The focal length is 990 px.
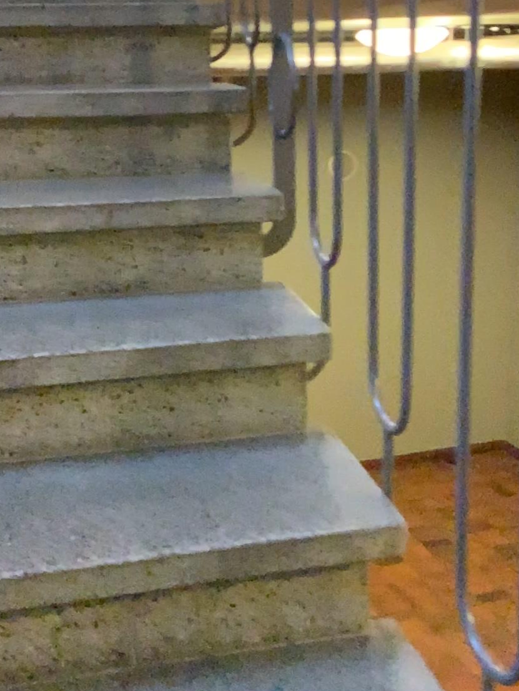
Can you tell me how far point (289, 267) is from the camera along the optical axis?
178 centimetres

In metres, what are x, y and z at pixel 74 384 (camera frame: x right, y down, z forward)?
(-0.26, 0.05, 1.43)

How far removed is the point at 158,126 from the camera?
6.34ft

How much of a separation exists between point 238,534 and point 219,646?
16cm

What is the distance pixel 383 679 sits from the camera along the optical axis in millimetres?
1220

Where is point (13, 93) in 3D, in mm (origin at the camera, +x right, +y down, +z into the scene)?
(-465, -476, 1863)

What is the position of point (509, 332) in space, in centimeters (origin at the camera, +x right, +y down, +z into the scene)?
(29, -2, 115)

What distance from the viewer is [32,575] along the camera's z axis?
1157 millimetres

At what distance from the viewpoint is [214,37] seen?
2.11 metres

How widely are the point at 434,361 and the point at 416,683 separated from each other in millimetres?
402

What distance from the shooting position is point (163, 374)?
1.45 meters

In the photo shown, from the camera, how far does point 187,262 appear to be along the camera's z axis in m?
1.72

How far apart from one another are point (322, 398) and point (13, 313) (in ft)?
1.68

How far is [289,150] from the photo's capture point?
1756 mm

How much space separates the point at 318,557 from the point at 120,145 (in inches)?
40.0

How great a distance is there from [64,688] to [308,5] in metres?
1.76

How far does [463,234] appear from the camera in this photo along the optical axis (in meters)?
1.07
